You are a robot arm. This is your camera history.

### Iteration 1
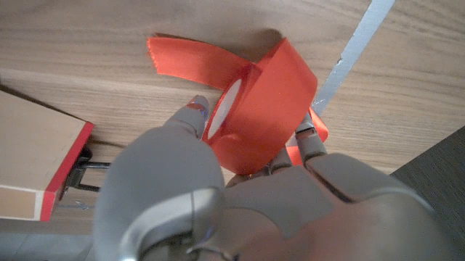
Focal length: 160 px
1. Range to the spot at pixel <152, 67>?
6.5 inches.
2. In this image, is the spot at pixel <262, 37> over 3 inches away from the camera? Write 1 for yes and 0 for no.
1
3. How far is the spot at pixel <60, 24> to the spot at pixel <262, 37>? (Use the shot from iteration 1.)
6.9 inches.

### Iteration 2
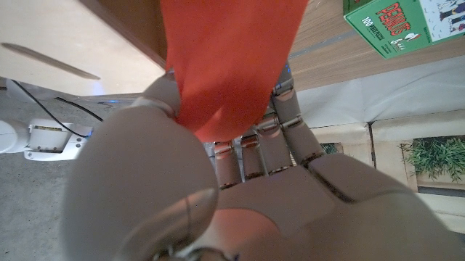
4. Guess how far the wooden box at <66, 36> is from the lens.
3.5 inches.
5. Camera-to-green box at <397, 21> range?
6.5 inches.
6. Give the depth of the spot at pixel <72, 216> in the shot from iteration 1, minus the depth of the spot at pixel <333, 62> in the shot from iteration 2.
3.4 inches.
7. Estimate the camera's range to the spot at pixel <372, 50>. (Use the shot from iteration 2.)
13.0 inches.
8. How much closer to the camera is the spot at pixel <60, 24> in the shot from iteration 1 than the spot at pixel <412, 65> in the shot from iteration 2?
10.6 inches.
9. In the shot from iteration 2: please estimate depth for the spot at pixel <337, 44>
12.1 inches.
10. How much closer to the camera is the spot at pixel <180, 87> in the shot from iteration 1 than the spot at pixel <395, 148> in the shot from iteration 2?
10.2 inches.
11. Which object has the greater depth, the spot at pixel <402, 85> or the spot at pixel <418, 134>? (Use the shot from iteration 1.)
The spot at pixel <418, 134>.
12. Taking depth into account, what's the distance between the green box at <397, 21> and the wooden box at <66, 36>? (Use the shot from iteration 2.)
11.0 inches.
